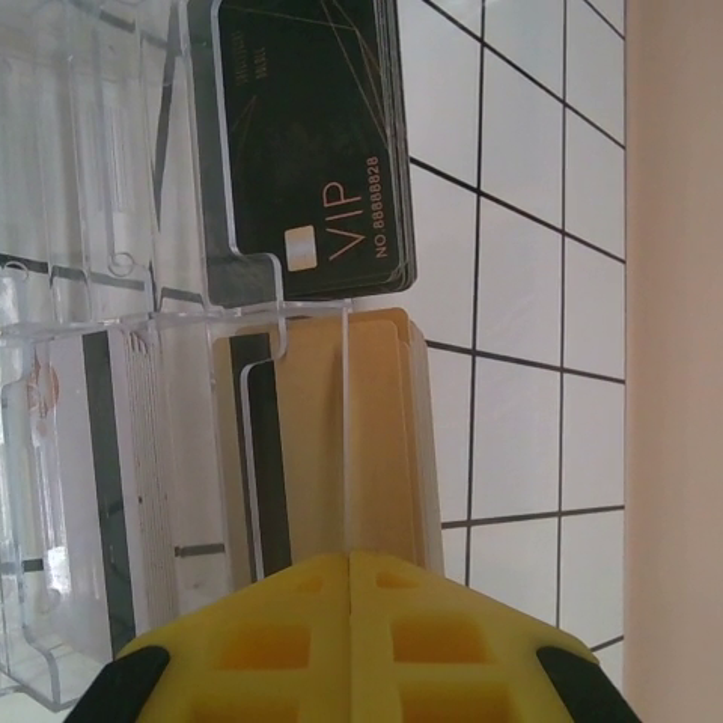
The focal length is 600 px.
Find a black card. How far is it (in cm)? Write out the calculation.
Pixel: (312, 68)
Opposite edges: (229, 153), (405, 140)
Span in the image = √((405 - 229)² + (153 - 140)²) = 176 px
Actual span ≈ 4.7 cm
Distance = focal length × actual span / span in the image = 600 × 4.7 / 176 = 16.0 cm
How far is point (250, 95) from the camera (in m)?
0.155
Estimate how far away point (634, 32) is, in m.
0.522
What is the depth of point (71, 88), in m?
0.210
